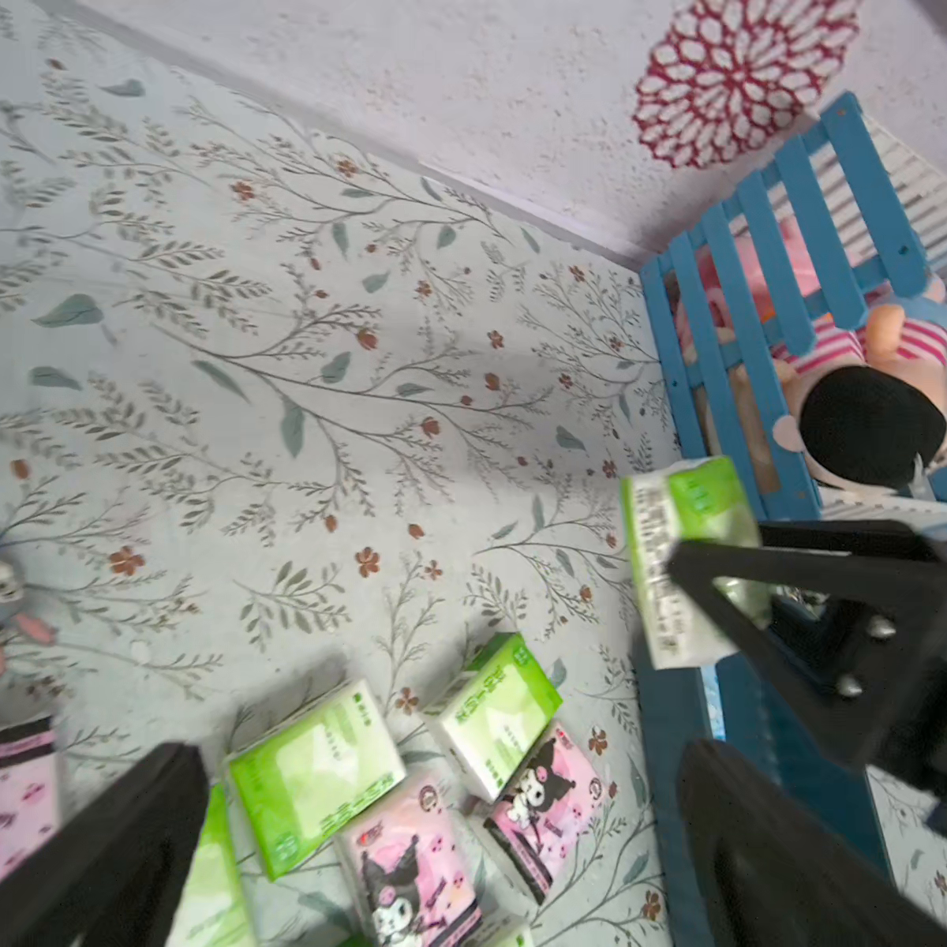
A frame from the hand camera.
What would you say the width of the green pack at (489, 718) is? 7.4 centimeters
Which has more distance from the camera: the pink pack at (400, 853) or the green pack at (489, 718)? the green pack
